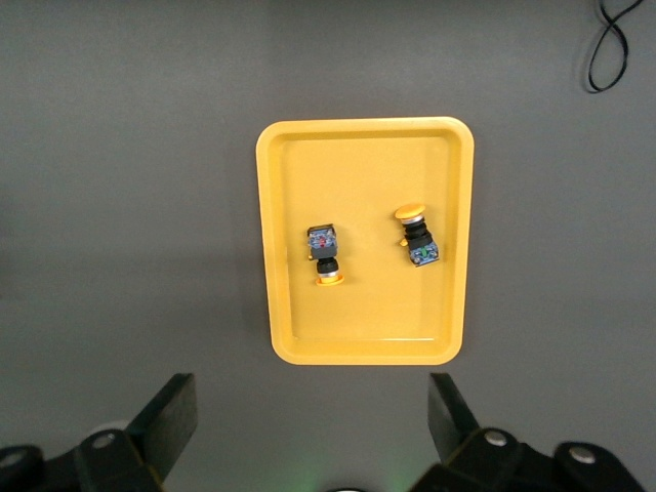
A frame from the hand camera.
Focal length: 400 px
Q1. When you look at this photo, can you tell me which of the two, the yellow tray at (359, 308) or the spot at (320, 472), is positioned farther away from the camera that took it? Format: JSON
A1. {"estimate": "spot at (320, 472)"}

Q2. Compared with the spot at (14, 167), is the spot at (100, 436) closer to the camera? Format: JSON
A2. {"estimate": true}

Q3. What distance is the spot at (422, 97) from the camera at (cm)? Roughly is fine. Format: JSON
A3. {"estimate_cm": 49}

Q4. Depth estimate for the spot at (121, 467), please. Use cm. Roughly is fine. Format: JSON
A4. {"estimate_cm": 9}

